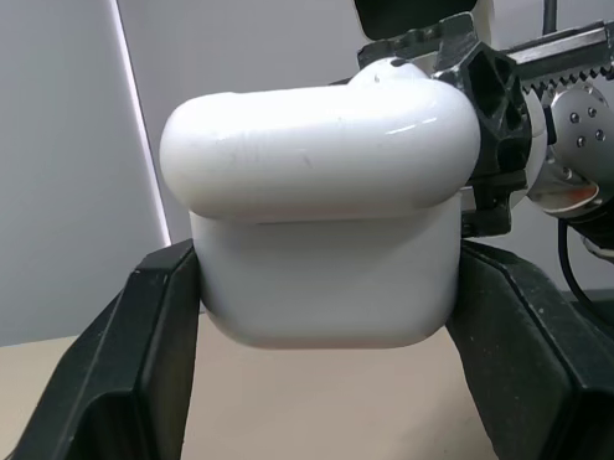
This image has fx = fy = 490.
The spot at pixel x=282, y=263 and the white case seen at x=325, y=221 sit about 11mm from each other.
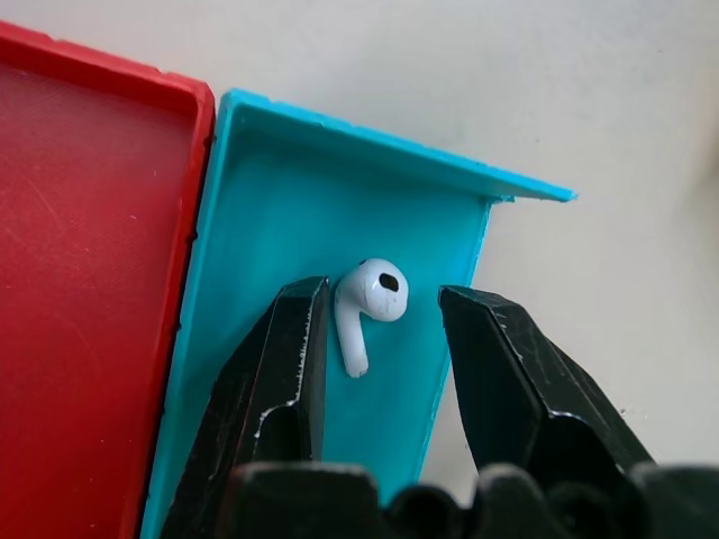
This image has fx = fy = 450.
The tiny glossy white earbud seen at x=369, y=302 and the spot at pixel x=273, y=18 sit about 69mm from each other.
